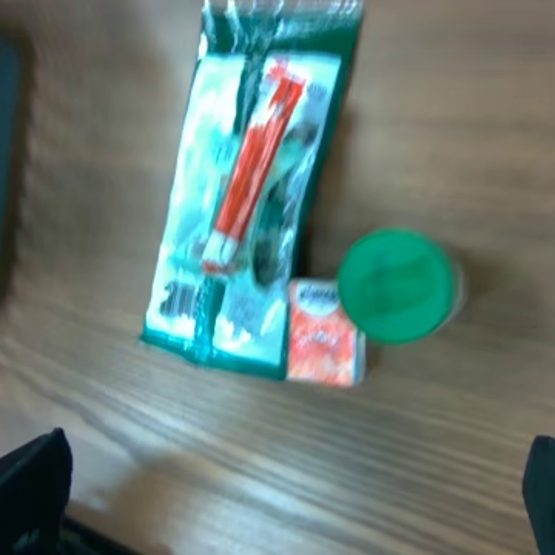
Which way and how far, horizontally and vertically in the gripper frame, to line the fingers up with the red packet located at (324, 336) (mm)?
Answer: 18 millimetres to the right, then 116 millimetres down
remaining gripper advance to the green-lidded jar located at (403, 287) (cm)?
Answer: about 17.9 centimetres
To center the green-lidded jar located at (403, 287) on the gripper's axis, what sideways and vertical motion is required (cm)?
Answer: 5.8 centimetres to the right, then 5.0 centimetres down
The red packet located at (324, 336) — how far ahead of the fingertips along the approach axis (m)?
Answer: about 0.236 metres
